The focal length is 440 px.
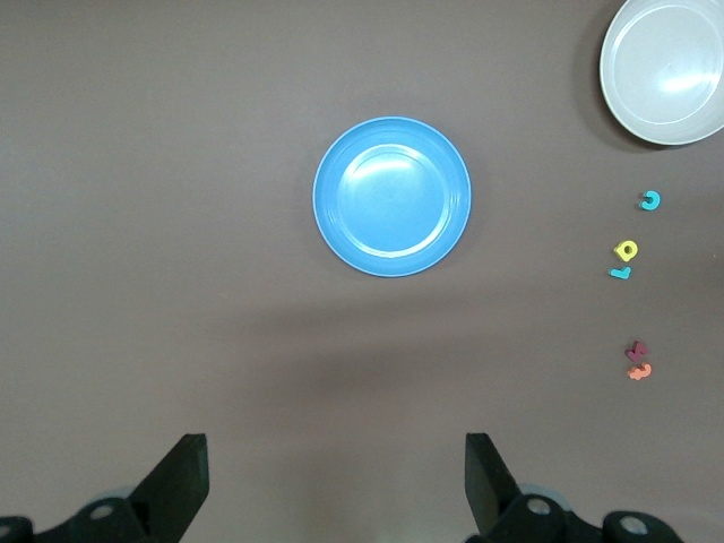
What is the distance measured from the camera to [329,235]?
22.06 inches

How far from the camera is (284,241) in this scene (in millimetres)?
576

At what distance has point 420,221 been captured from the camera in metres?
0.57

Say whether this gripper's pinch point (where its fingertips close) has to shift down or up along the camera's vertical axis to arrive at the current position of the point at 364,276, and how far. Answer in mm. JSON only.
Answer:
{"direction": "up", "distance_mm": 62}

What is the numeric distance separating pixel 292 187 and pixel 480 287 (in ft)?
0.93

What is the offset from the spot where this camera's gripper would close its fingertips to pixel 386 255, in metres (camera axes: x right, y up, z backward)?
(0.037, 0.090, -0.409)

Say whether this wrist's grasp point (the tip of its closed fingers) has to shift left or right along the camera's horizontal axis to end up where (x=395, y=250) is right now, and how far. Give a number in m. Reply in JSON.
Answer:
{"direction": "right", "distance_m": 0.049}

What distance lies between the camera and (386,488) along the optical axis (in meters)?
0.64

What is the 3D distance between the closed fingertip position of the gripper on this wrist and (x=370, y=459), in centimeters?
50.7

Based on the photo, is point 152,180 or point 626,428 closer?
point 152,180

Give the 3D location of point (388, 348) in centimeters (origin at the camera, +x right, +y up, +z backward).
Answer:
(3.2, -9.9, -60.3)

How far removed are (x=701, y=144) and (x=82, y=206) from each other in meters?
0.81

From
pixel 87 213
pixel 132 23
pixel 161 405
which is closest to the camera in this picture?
pixel 132 23

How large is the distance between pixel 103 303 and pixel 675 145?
78.6 centimetres

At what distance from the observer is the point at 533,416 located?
24.52 inches

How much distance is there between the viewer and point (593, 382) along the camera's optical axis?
0.62 metres

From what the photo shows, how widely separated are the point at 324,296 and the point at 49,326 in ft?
1.23

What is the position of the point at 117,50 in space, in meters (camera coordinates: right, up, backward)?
(-0.306, 0.278, -0.535)

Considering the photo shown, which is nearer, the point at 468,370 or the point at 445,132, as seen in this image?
the point at 445,132

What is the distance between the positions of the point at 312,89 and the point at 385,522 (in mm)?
614

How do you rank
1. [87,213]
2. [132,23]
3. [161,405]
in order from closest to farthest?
[132,23] → [87,213] → [161,405]

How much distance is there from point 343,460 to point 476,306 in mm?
292

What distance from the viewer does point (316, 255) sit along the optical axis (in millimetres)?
580

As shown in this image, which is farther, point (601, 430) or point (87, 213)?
point (601, 430)

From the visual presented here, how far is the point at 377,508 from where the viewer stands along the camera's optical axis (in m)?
0.64

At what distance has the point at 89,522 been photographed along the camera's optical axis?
0.10 m

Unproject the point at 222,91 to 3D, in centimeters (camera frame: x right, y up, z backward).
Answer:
(-17.9, 23.2, -54.5)
